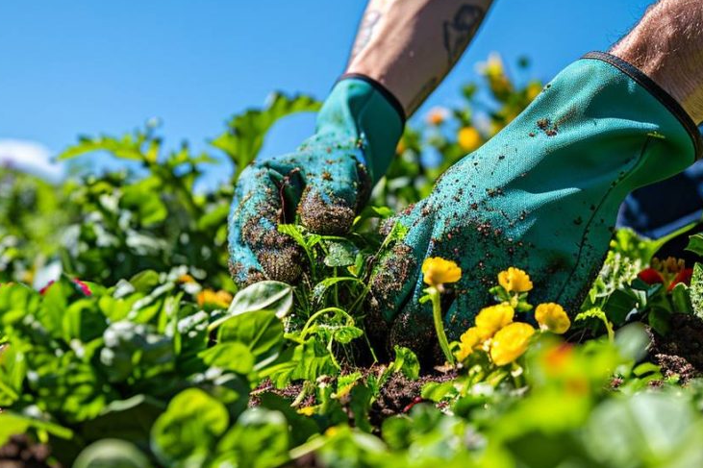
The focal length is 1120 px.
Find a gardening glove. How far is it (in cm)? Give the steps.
Location: (535, 198)
Edges: (371, 332), (665, 92)
Size in the image = sqrt((665 - 371)^2 + (332 - 92)^2) = 380 px
Actual size: about 22.9 cm
Distance from the camera = focal length * actual size / size in the image = 1120 * 22.9 / 380 = 67.5 cm
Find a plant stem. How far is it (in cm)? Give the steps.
Location: (440, 328)
Edges: (430, 288), (450, 368)
Size in the image = sqrt((450 - 430)^2 + (368 - 288)^2) = 82 px
Actual size: about 4.3 cm
Distance from the camera = focal length * actual size / size in the image = 1120 * 4.3 / 82 = 58.7 cm
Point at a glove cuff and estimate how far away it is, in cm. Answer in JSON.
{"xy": [655, 94], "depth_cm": 66.5}
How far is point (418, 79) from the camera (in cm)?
94.2
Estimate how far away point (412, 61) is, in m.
0.94
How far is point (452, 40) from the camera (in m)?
0.97
